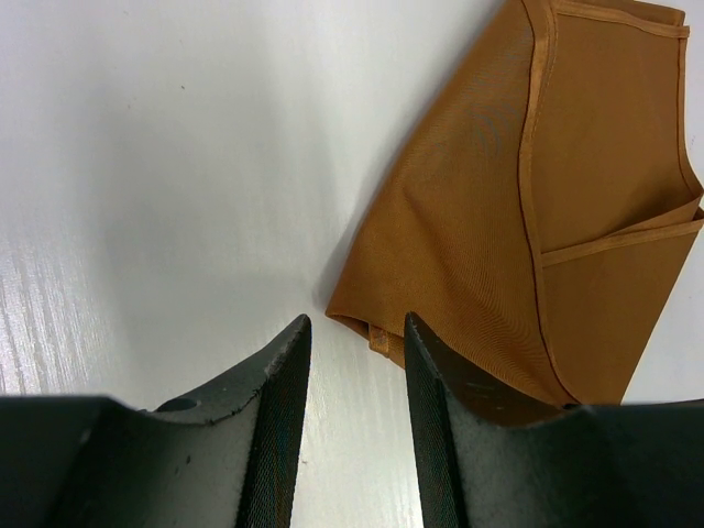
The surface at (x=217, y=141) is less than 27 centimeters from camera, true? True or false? True
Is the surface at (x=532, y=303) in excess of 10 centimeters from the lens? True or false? True
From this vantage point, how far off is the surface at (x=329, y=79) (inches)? Roughly 7.2 inches
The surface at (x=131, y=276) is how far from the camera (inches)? Roughly 5.9 inches
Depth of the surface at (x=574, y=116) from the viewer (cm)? Roughly 27.0 centimeters
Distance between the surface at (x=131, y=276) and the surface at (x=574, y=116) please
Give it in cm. Roughly 26.6 centimeters
